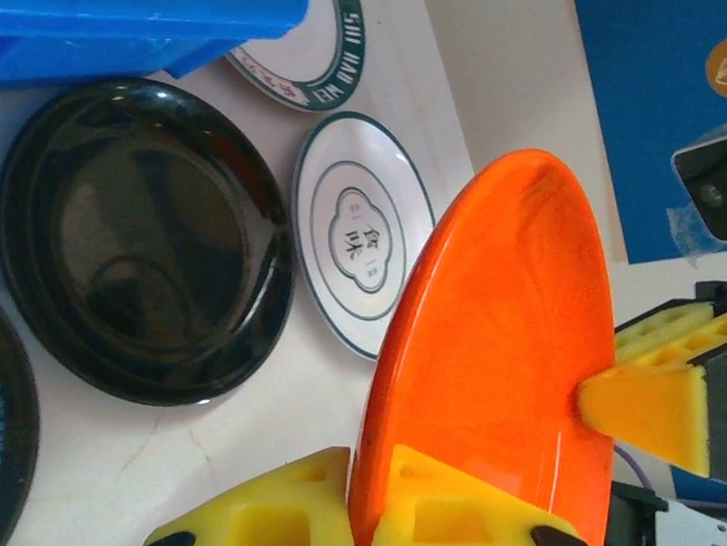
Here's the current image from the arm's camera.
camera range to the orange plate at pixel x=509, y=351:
15 cm.
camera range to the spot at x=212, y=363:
24 cm.
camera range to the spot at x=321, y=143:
34 cm.
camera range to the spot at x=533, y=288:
15 cm.
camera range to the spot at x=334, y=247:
35 cm.
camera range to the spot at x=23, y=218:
18 cm.
